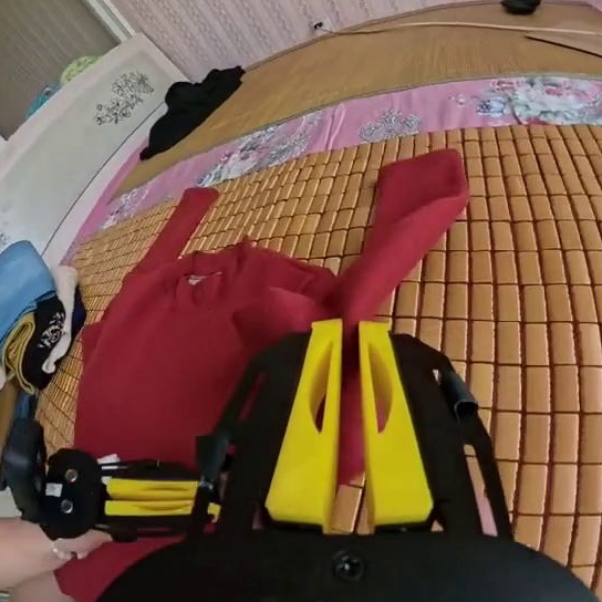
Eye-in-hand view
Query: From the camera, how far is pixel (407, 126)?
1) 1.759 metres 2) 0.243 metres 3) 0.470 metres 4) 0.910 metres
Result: 3
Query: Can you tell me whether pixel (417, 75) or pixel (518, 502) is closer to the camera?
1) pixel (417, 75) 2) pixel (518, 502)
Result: 2
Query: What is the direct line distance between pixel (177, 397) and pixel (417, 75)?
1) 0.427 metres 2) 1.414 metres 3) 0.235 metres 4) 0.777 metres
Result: 4
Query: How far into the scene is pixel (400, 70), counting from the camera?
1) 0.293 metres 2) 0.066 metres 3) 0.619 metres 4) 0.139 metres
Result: 3
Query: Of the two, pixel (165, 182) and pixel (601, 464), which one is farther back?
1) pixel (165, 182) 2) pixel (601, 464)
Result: 1
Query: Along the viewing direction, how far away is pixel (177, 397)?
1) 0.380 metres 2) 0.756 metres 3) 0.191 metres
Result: 1
